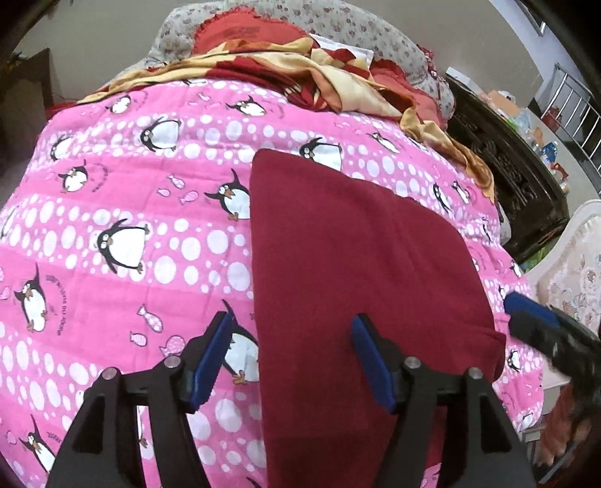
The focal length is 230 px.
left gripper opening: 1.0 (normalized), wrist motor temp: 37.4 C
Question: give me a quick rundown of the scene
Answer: A bed with a pink penguin-print cover has a dark red piece of fabric laid out on it, with cushions and a patterned red and gold cloth at the far end. Black gripper parts with blue pads reach in from the bottom and right. A dark carved piece of furniture with clutter on top stands at the right, near a pale floral-patterned chair.

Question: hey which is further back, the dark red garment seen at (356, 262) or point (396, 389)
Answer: It would be the dark red garment seen at (356, 262).

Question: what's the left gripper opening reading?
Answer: The left gripper opening reads 1.0 (normalized).

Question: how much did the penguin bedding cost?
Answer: Can't tell the price of the bedding from a photo.

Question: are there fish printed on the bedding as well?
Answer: Yes, small pink fish are printed among the penguins.

